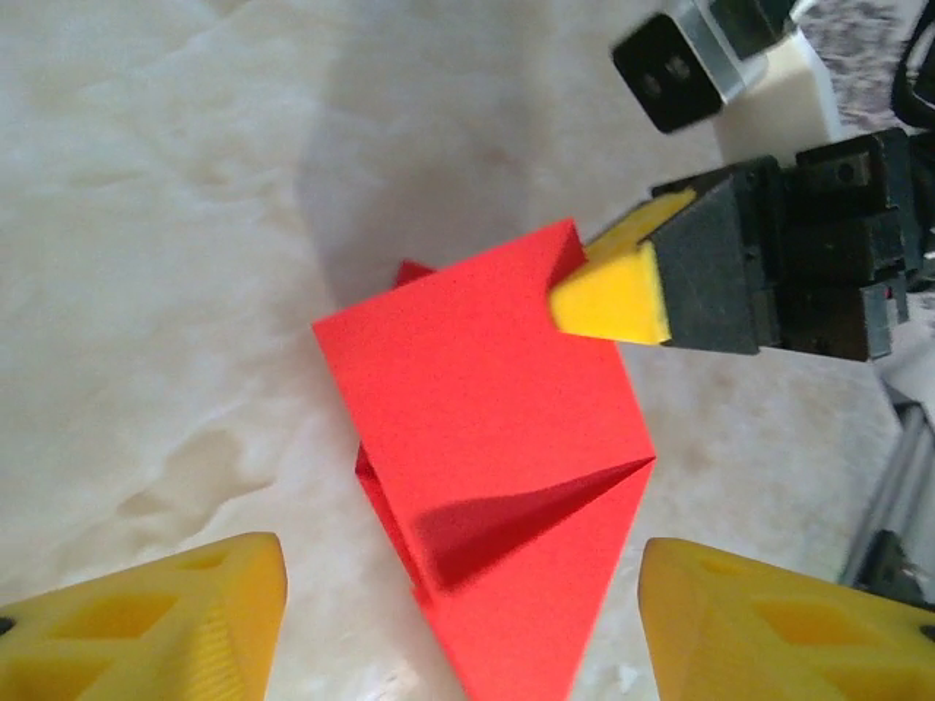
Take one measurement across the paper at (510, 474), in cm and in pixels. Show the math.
Actual size ≈ 14.9 cm
Edges: (438, 271), (578, 666)
Size in pixels = √((578 - 438)² + (666 - 271)²) = 419 px
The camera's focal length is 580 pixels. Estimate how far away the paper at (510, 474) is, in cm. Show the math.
Distance = focal length · actual size / size in pixels = 580 · 14.9 / 419 = 20.6 cm
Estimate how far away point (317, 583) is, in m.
0.197
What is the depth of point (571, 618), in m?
0.203
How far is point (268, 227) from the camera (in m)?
0.218
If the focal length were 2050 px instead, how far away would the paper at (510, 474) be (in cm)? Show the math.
Distance = focal length · actual size / size in pixels = 2050 · 14.9 / 419 = 72.9 cm
